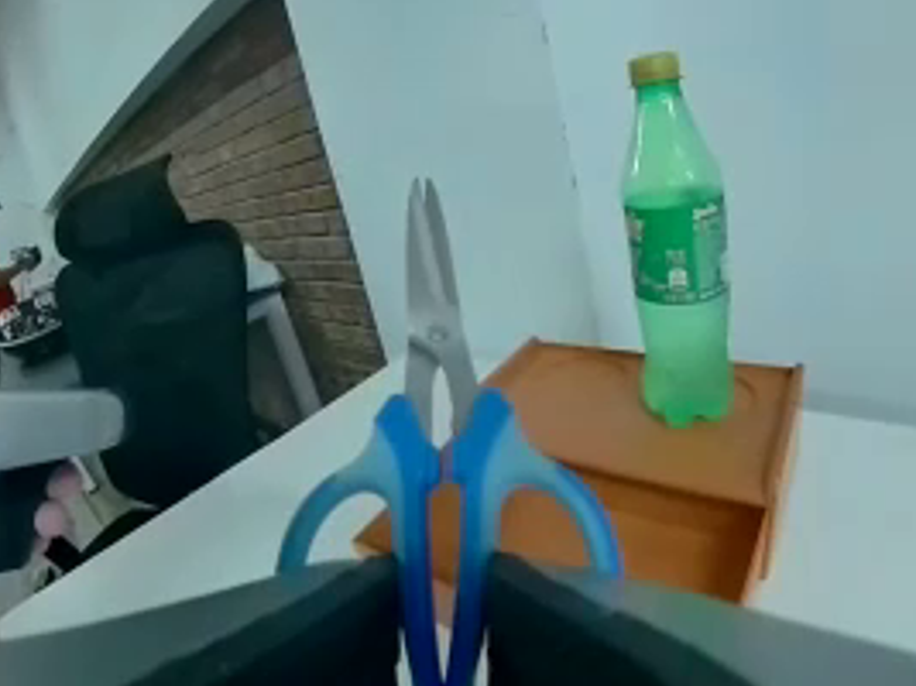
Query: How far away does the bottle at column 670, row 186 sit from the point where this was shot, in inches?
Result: approximately 10.7 in
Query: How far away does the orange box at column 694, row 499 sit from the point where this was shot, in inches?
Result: approximately 11.2 in
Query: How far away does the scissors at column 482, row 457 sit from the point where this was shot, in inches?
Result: approximately 4.4 in
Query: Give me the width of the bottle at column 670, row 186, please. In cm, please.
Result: approximately 5.6 cm
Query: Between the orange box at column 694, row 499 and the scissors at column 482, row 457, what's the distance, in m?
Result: approximately 0.238 m
